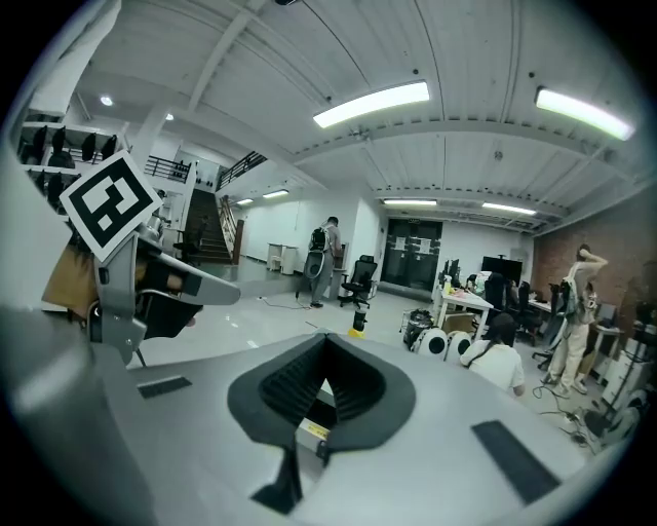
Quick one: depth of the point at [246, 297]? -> Approximately 2.58 m.
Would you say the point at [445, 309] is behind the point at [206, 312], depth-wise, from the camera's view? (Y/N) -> N.
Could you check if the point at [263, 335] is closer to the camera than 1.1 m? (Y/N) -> N.
